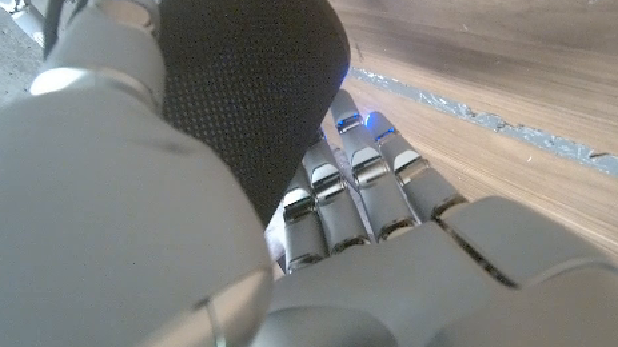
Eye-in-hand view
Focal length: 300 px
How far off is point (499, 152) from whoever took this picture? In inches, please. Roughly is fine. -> Approx. 9 in
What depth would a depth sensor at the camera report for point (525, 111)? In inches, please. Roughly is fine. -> Approx. 7 in
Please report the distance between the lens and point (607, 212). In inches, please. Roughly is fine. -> Approx. 8 in
